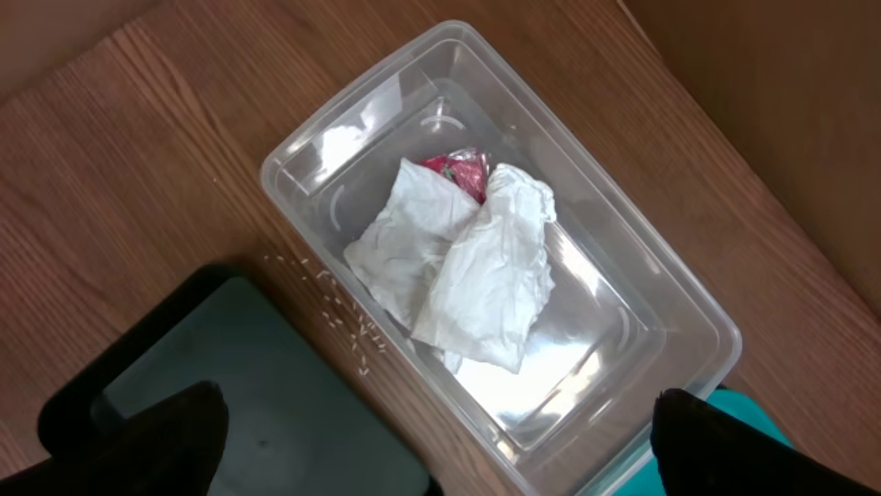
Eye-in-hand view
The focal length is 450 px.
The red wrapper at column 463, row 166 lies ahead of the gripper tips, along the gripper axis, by 30.9 cm.
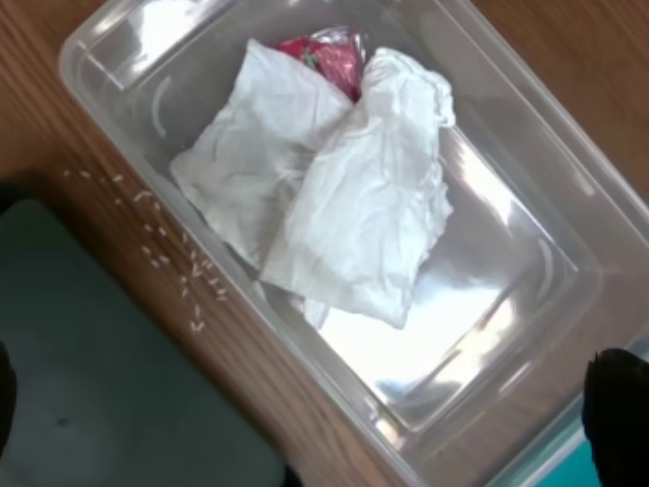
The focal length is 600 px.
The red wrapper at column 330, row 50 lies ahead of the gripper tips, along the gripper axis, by 30.9 cm.
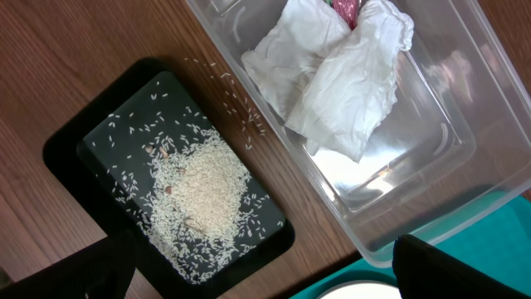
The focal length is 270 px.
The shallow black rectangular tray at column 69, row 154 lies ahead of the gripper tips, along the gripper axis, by 22.7 cm.
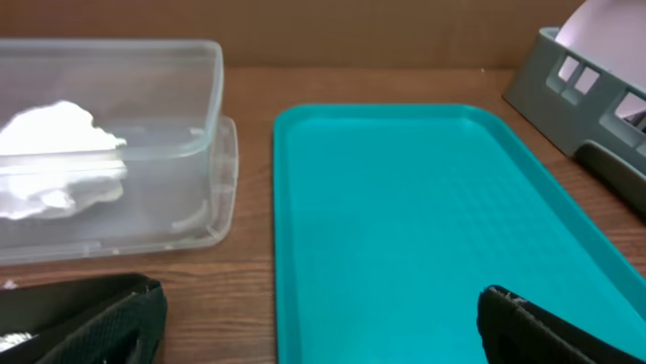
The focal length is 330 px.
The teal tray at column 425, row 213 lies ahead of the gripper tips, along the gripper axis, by 21.1 cm.
